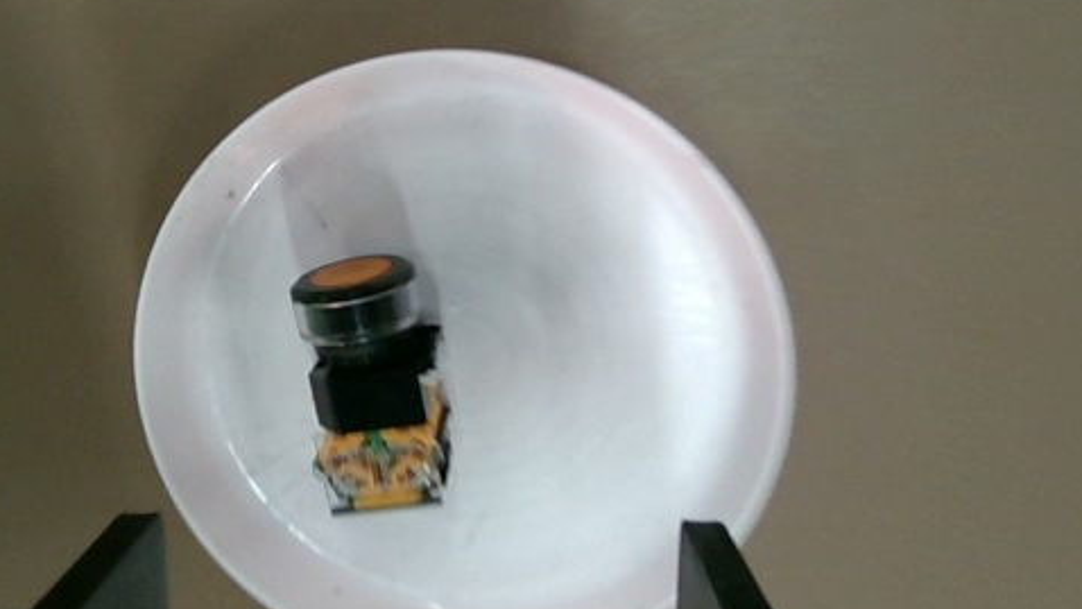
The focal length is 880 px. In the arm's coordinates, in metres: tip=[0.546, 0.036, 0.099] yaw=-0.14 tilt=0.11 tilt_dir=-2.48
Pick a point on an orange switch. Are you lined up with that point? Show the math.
Orange switch: at (363, 390)
Where the gripper would land: (472, 363)
Gap right in the picture ≈ -0.027 m
Gap up in the picture ≈ 0.002 m
Picture right, in the arm's axes = (cos(yaw), sin(yaw)) = (cos(-0.14), sin(-0.14)) = (0.990, -0.140)
Picture up, in the arm's axes = (-sin(yaw), cos(yaw)) = (0.140, 0.990)
Move = gap right × picture right + gap up × picture up = -0.027 × (0.990, -0.140) + 0.002 × (0.140, 0.990) = (-0.026, 0.006) m
Goal = tip + move = (0.546, 0.036) + (-0.026, 0.006) = (0.520, 0.042) m
Length of the move = √((-0.026)² + 0.006²) = 0.027 m
Lined up (within 0.02 m)? 0.027 ≥ 0.02, so no
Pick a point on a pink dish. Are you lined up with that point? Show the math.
Pink dish: at (662, 356)
Where the gripper would land: (472, 363)
Gap right in the picture ≈ 0.055 m
Gap up in the picture ≈ 0.004 m
Picture right, in the arm's axes = (cos(yaw), sin(yaw)) = (cos(-0.14), sin(-0.14)) = (0.990, -0.140)
Picture up, in the arm's axes = (-sin(yaw), cos(yaw)) = (0.140, 0.990)
Move = gap right × picture right + gap up × picture up = 0.055 × (0.990, -0.140) + 0.004 × (0.140, 0.990) = (0.055, -0.004) m
Goal = tip + move = (0.546, 0.036) + (0.055, -0.004) = (0.601, 0.032) m
Length of the move = √(0.055² + (-0.004)²) = 0.055 m
Lined up (within 0.02 m)? 0.055 ≥ 0.02, so no
